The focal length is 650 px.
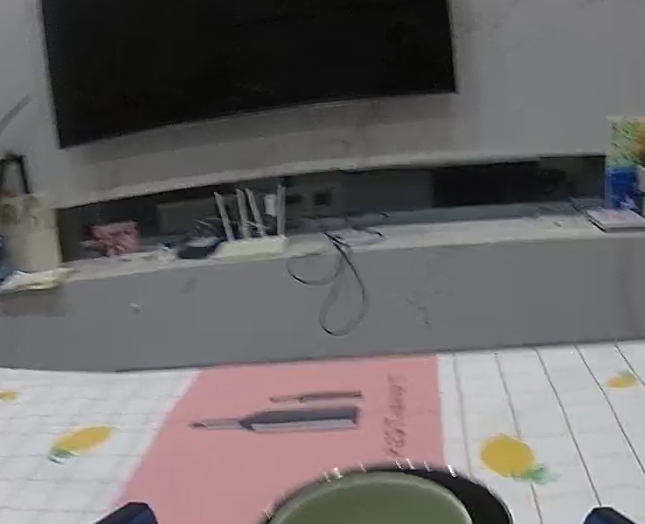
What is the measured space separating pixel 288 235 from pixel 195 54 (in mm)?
589

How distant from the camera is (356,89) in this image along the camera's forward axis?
1.746m

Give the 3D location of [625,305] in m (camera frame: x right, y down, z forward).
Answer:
(0.805, 0.099, 1.624)

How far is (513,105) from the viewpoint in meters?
1.790

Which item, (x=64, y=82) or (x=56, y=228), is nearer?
(x=64, y=82)

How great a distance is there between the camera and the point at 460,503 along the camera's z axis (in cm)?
29.4

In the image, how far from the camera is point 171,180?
1.992 metres

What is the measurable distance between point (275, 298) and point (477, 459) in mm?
1260

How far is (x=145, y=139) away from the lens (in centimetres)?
196.4

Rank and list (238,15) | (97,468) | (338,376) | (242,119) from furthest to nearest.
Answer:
(242,119), (238,15), (338,376), (97,468)

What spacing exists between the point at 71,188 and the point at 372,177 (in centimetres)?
97.1

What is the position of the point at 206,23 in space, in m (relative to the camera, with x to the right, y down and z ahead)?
(-0.330, -0.677, 1.751)

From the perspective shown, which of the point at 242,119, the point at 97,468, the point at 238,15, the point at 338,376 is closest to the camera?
the point at 97,468

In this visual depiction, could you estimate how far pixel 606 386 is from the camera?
619mm

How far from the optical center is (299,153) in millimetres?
1918

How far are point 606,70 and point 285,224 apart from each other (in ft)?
3.421

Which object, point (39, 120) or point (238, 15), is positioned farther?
point (39, 120)

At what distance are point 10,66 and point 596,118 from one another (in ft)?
6.028

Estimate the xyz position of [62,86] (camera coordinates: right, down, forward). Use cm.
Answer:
(-79.2, -55.3, 185.6)

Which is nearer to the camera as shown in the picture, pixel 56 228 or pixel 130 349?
pixel 130 349

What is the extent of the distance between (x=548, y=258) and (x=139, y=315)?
3.727 ft

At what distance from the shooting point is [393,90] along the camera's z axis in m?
1.732

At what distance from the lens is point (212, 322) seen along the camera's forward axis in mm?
1805
